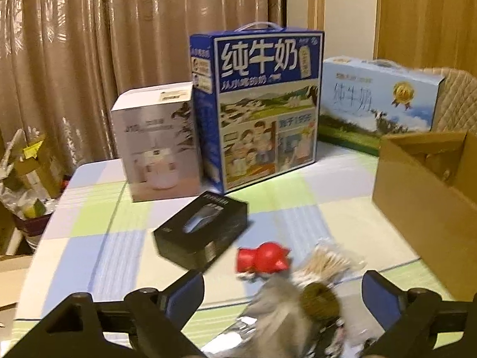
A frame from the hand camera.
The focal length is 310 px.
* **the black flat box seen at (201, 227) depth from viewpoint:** 0.414 meters
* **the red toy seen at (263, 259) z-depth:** 0.381 meters
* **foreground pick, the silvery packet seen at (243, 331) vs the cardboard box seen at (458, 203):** The silvery packet
